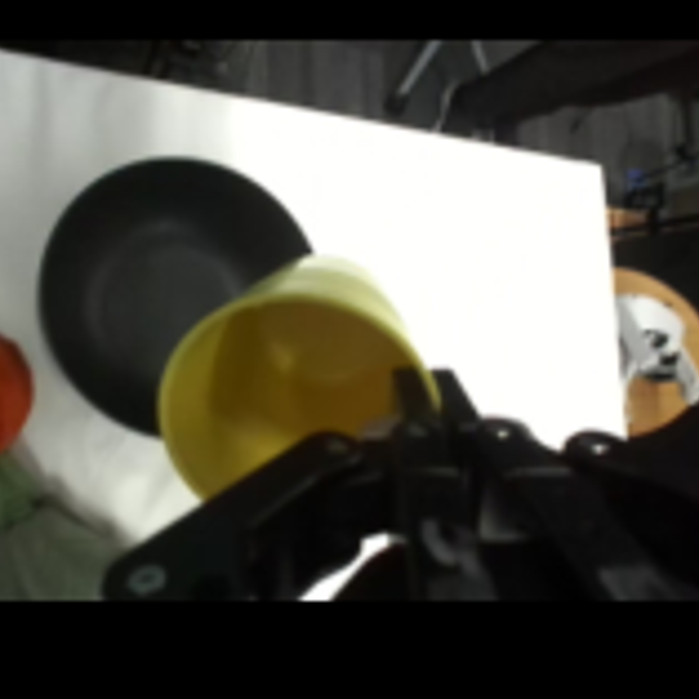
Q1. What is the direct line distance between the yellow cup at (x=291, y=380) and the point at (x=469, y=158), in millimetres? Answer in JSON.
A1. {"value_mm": 409}

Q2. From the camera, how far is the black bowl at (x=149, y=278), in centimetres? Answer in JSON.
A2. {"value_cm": 36.5}

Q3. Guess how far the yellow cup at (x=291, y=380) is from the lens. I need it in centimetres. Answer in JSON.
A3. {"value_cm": 21.2}

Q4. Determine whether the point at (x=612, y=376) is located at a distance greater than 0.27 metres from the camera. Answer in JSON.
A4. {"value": true}

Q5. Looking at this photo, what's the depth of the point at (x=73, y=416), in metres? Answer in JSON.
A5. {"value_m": 0.339}

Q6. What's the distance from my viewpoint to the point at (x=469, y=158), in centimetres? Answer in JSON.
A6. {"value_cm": 53.6}

